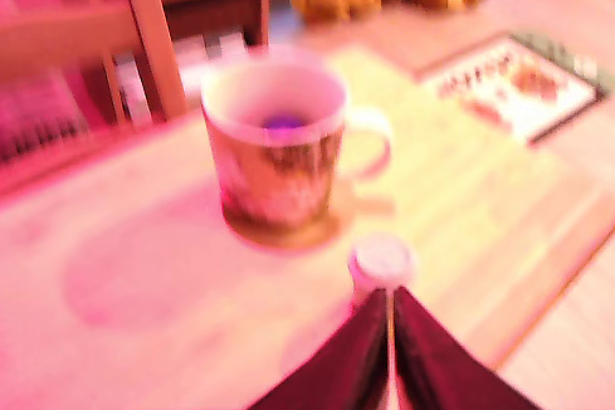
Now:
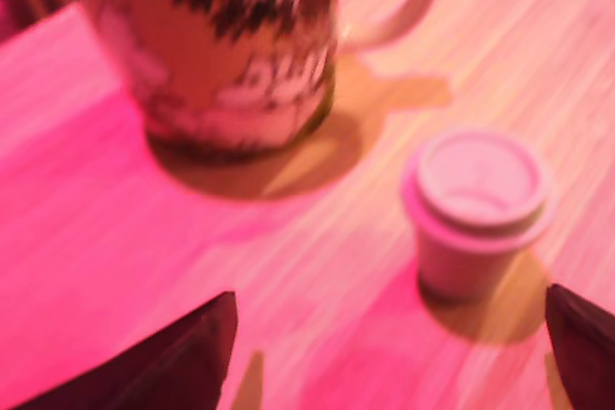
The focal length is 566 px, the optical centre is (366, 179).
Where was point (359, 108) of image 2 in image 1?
[343, 211]
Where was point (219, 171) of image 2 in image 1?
[261, 234]
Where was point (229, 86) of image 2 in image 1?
[277, 195]
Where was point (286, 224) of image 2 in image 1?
[291, 268]
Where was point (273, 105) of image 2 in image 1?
[296, 205]
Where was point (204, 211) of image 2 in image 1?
[250, 255]
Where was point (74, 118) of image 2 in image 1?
[186, 192]
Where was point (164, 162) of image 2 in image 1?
[232, 224]
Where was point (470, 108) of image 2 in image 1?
[404, 221]
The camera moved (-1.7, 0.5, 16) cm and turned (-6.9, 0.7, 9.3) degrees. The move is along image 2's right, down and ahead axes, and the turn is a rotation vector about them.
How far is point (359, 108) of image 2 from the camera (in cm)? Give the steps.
Same point in image 1: (343, 211)
Lens distortion: small
Without the rotation = (343, 211) rotated by (6.9, -0.7, -9.3) degrees = (336, 147)
Disparity in y = 147 - 108 = 39 px
Pixels from centre = 147 - 179 = -32 px
Depth = (focal length * move down - pixels from centre * move ahead) / disparity = (566 * 0.5 - (-32) * 16) / 39 = (283 - (-512)) / 39 = 795 / 39 = 20.4 cm
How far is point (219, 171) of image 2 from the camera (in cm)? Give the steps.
Same point in image 1: (261, 234)
Lens distortion: small
Without the rotation = (261, 234) rotated by (6.9, -0.7, -9.3) degrees = (259, 183)
Disparity in x = 259 - 219 = 40 px
Pixels from centre = 259 - 366 = -107 px
Depth = (focal length * move right - pixels from centre * move ahead) / disparity = (566 * (-1.7) - (-107) * 16) / 40 = (-962.2 - (-1712)) / 40 = 749.8 / 40 = 18.7 cm
